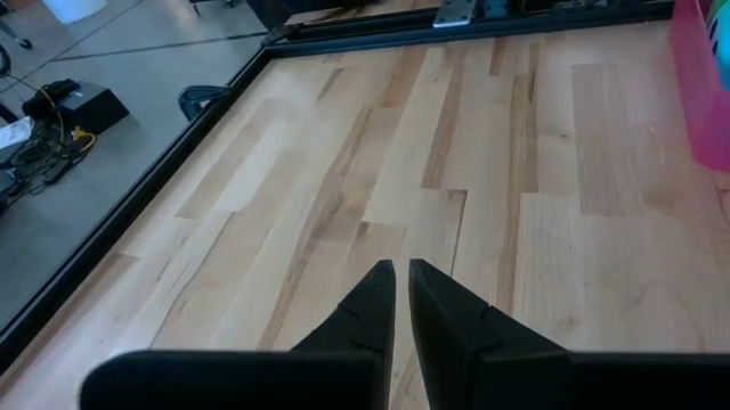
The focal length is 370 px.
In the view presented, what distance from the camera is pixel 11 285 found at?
1870mm

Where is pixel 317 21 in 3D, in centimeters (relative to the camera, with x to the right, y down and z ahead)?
(-9.0, -33.4, 65.5)

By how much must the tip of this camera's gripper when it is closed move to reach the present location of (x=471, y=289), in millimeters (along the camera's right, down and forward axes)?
(64, 39, 154)

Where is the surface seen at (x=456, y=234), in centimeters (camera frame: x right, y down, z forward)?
(7.1, 2.1, 29.8)

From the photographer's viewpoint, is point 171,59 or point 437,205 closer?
point 437,205

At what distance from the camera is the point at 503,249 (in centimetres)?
27.8

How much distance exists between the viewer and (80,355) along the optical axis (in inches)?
12.18

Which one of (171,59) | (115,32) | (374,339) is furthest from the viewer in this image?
(115,32)

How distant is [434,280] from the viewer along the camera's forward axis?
0.09 m

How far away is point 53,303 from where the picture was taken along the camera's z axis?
0.35 m

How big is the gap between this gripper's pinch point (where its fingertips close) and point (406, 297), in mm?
170

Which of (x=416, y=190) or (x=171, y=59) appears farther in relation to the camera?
(x=171, y=59)

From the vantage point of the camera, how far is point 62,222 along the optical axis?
213.2cm

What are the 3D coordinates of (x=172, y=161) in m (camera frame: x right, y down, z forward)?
(-0.248, -0.060, 0.466)

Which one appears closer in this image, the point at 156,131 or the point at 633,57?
the point at 633,57

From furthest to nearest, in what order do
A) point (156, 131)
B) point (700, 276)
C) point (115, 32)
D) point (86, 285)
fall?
point (115, 32), point (156, 131), point (86, 285), point (700, 276)

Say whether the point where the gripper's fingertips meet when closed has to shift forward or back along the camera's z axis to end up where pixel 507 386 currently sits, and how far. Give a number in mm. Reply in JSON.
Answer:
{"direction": "back", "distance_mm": 60}

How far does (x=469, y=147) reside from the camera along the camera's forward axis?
0.36m

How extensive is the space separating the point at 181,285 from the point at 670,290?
0.37 metres

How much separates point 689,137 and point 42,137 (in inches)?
141.99

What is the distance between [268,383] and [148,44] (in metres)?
4.84

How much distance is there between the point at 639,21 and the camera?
1.414 feet

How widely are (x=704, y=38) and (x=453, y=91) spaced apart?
0.22 metres

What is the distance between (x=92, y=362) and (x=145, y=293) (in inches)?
2.56

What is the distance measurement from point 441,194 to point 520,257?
9.0cm

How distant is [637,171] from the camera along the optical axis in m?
0.29

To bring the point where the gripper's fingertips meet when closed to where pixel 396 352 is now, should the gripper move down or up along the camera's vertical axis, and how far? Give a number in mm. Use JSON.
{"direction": "down", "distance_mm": 78}
